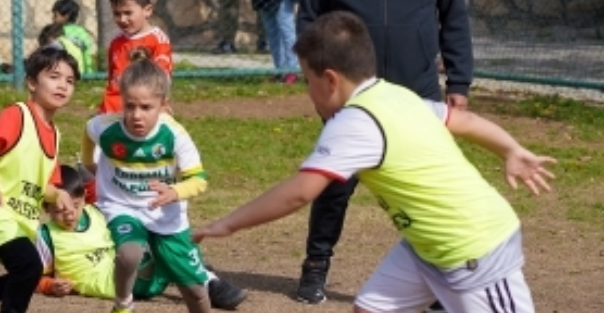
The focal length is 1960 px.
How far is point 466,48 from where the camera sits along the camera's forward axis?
9.00 meters

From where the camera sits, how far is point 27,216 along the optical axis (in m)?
8.16

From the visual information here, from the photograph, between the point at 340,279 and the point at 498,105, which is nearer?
the point at 340,279

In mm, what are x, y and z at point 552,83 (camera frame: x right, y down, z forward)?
(2123, -618, 16734)

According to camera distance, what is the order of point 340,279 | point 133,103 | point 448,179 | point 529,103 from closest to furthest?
point 448,179
point 133,103
point 340,279
point 529,103

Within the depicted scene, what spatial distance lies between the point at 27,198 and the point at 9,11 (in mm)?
10830

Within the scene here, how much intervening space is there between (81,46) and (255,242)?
480 cm

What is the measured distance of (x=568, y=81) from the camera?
16.8m

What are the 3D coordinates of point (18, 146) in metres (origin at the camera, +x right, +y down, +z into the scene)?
(-1.19, -0.04, 8.16)

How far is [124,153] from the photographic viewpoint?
8.05 meters

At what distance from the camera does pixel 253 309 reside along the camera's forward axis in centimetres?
905

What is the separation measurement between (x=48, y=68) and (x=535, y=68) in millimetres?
11169

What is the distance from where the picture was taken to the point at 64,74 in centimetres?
818

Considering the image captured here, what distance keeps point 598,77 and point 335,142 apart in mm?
12733

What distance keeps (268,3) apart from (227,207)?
645 centimetres

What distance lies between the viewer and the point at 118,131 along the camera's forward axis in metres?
8.06

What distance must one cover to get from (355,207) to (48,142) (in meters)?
3.98

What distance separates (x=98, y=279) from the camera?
9.16m

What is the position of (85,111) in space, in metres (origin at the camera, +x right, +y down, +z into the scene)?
(-1.72, -0.35, 15.50)

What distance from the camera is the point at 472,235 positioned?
5899 millimetres

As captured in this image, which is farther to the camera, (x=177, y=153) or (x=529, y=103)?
(x=529, y=103)

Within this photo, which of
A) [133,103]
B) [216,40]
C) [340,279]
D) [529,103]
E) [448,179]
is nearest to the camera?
[448,179]

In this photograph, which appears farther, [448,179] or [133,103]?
[133,103]
